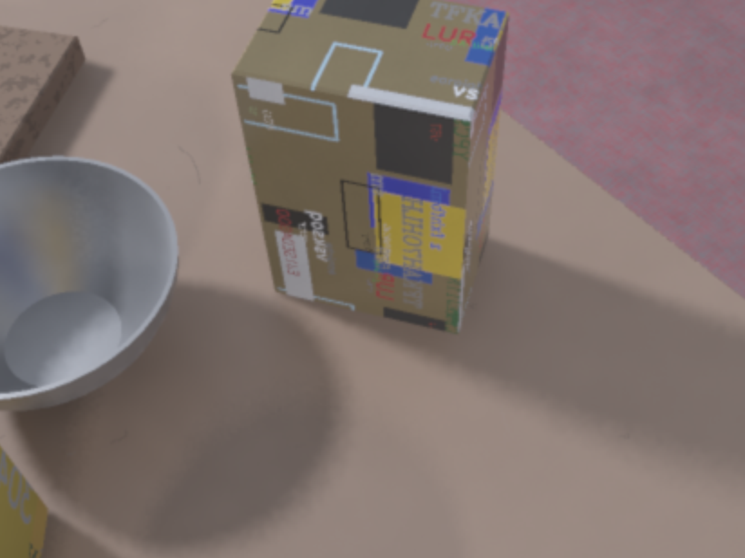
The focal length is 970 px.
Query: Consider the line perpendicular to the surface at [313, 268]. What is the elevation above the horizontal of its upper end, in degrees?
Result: 0
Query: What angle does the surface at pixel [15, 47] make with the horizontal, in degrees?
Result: 0
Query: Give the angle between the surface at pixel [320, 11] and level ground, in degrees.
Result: 0
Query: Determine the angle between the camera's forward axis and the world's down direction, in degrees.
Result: 37
